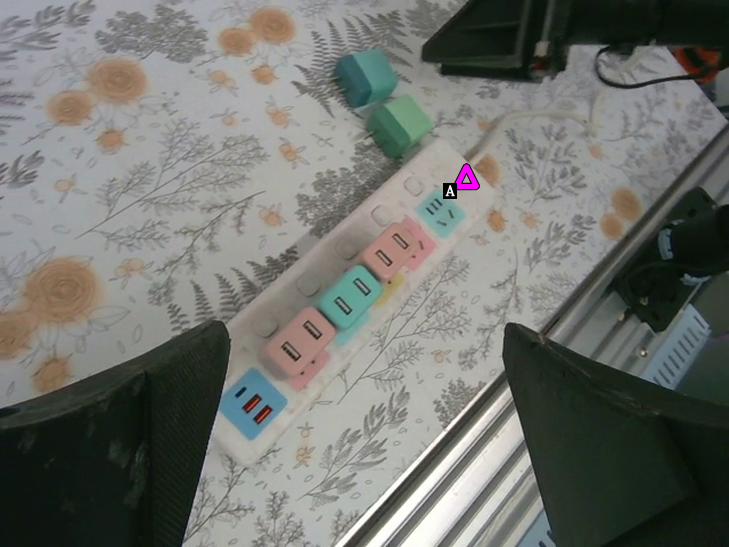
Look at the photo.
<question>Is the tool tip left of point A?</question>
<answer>yes</answer>
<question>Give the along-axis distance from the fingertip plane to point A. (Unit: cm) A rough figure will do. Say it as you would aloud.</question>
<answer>twenty-four centimetres</answer>
